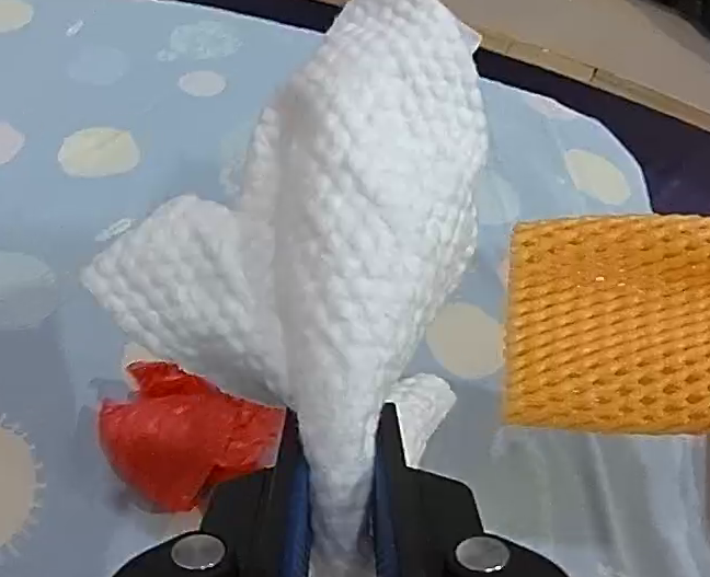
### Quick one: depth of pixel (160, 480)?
9.0 inches

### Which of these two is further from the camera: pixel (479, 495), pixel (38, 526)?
pixel (479, 495)

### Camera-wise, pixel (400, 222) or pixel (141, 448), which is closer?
pixel (400, 222)

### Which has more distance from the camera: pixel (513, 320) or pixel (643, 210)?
pixel (643, 210)

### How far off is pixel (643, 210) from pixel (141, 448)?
14.8 inches

